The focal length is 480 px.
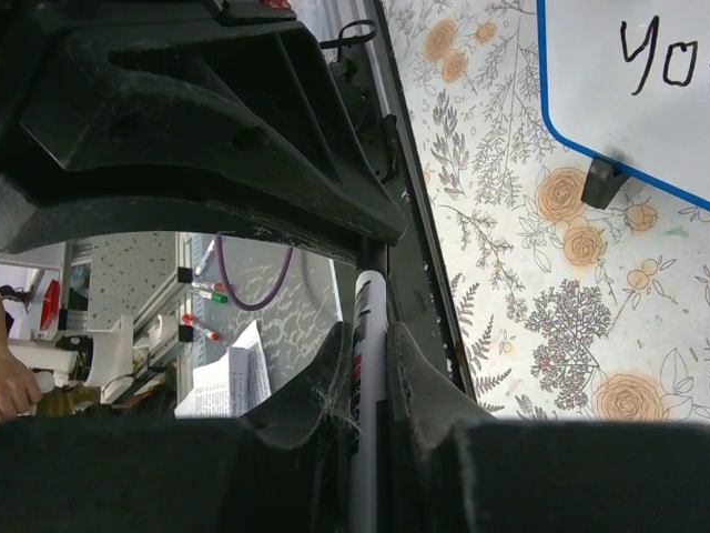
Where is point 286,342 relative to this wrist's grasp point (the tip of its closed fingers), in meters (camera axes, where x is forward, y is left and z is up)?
(0.429, 0.086, -0.071)

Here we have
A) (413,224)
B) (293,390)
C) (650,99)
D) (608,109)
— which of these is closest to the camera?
(293,390)

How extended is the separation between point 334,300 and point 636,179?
0.312 m

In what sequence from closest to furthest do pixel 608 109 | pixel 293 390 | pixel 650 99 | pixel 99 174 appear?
pixel 293 390 → pixel 99 174 → pixel 650 99 → pixel 608 109

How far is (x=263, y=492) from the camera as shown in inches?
1.74

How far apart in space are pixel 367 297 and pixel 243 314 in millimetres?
546

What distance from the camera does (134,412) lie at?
40.81 inches

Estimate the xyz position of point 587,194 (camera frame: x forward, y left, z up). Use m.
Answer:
(0.289, -0.143, 0.044)

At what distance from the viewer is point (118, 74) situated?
0.085 m

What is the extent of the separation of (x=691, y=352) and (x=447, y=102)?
28.5 cm

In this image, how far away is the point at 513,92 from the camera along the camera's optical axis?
1.250 ft

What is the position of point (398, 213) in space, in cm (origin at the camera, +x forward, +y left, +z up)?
(18.1, -1.7, 2.0)

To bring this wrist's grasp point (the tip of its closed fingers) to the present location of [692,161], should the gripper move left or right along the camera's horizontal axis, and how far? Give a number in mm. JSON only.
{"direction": "right", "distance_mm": 166}

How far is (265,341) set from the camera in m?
0.616

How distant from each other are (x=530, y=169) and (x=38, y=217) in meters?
0.330

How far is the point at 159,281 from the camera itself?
2.213 metres

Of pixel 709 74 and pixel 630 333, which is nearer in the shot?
pixel 709 74

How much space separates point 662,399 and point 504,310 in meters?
0.120

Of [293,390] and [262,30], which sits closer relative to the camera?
[293,390]

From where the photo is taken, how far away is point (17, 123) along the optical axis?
0.298ft

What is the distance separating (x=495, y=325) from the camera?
36.1cm

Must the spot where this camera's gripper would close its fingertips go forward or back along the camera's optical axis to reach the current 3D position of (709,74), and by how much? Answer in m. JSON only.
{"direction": "forward", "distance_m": 0.056}

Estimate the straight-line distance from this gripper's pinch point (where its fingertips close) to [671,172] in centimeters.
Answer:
20.5

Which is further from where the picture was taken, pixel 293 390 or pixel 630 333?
pixel 630 333

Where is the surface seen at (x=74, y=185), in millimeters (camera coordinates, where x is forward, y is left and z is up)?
(106, 61, 17)

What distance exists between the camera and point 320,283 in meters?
0.545

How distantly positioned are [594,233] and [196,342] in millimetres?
645
